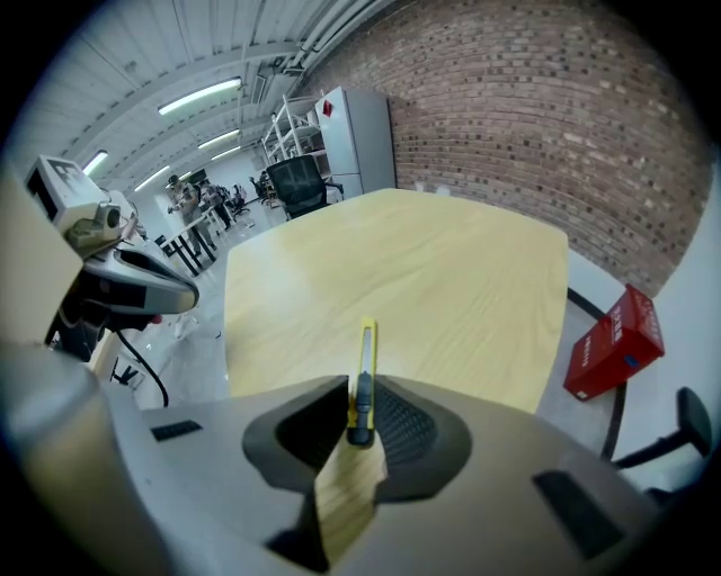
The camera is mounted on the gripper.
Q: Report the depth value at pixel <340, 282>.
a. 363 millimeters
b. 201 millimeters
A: b. 201 millimeters
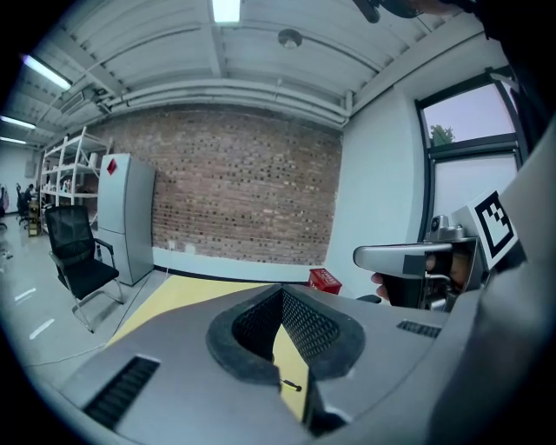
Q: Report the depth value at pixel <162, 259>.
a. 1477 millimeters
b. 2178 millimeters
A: a. 1477 millimeters
